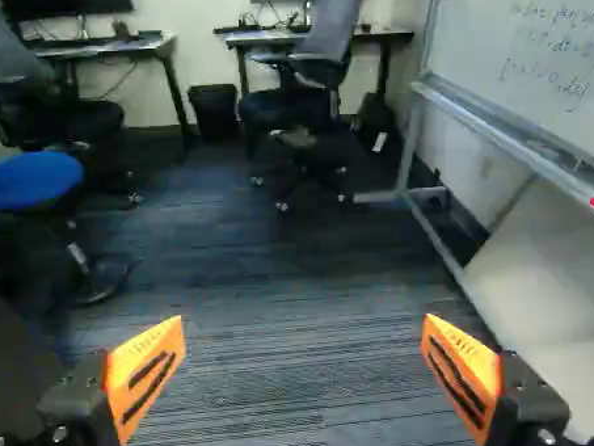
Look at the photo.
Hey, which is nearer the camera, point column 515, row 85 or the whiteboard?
the whiteboard

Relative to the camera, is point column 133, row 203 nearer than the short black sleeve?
not visible

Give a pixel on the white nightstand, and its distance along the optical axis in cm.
white nightstand not found

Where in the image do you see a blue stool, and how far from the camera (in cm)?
column 28, row 181, 104.0 cm

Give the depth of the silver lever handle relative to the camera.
not found

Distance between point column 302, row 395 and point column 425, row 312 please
59.8 cm

